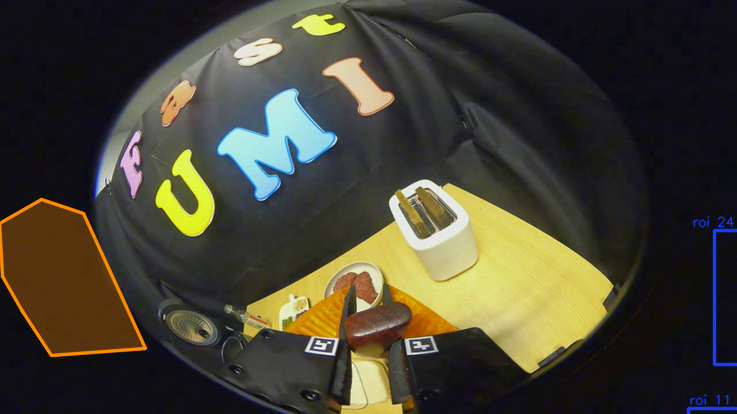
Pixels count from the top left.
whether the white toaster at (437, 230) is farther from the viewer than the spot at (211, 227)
no
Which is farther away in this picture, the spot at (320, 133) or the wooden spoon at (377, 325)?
spot at (320, 133)
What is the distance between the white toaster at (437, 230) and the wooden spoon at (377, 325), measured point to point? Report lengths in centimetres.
27.0
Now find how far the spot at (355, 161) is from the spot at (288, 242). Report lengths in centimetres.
42.3
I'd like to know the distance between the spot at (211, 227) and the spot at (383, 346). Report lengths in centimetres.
76.1
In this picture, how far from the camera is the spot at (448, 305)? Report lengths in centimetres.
32.0
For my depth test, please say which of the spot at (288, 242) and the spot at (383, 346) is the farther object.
spot at (288, 242)
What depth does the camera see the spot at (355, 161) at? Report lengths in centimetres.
64.3
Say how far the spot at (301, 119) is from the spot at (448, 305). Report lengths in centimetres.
74.0
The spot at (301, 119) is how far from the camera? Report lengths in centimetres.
53.0
